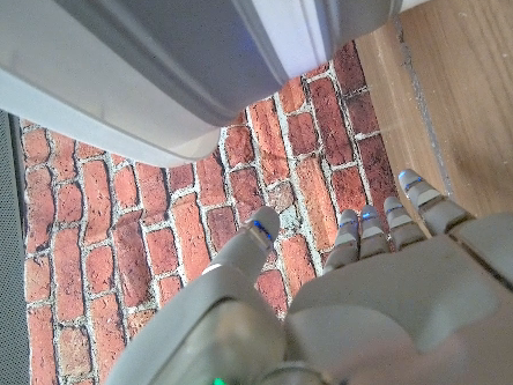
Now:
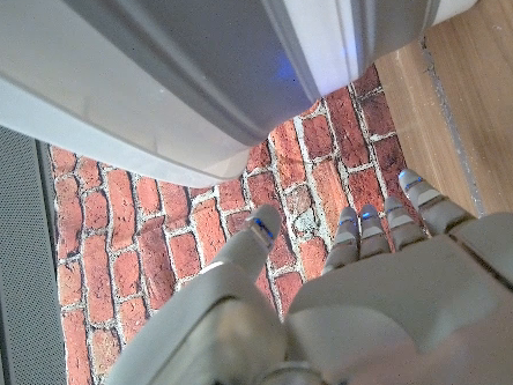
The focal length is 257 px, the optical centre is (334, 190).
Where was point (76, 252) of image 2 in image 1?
[46, 246]
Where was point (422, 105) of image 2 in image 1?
[401, 101]
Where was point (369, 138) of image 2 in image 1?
[353, 136]
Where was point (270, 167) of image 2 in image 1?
[253, 162]
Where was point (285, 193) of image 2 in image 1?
[268, 190]
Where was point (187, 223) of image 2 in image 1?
[165, 218]
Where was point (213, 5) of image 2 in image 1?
out of view
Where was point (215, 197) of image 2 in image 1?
[195, 192]
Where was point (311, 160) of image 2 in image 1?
[295, 156]
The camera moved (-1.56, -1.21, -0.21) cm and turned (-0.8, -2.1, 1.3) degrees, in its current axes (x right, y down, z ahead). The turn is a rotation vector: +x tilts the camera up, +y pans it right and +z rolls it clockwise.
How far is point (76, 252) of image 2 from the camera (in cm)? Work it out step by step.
In image 1: (46, 246)
Lens distortion: small, but non-square pixels can throw off triangulation
Depth ≈ 59.0 cm
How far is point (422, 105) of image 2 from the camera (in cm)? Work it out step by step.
In image 1: (401, 101)
Lens distortion: small, but non-square pixels can throw off triangulation
Depth ≈ 32.0 cm
